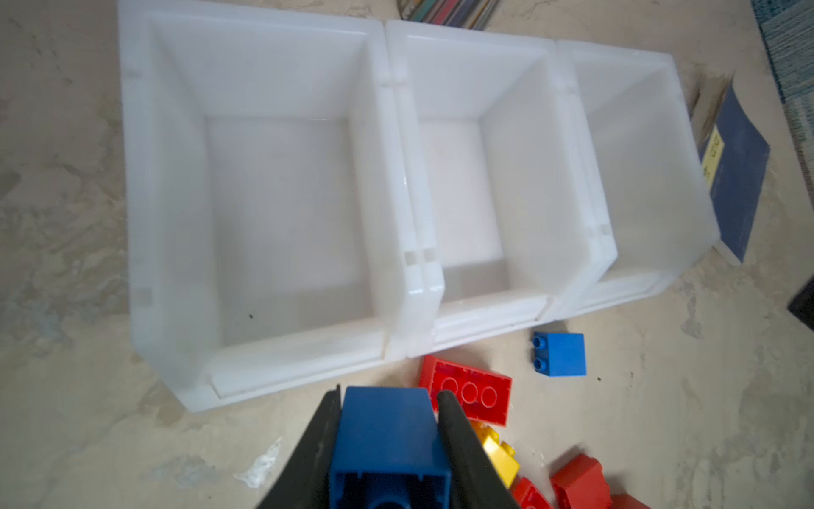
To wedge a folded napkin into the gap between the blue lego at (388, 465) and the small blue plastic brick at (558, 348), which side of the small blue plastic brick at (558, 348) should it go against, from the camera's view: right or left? left
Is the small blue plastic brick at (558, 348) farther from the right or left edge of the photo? left
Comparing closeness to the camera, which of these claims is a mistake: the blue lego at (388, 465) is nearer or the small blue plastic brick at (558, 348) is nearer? the small blue plastic brick is nearer
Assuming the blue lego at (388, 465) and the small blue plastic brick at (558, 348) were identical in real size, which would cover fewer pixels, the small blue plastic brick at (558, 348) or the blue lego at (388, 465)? the small blue plastic brick
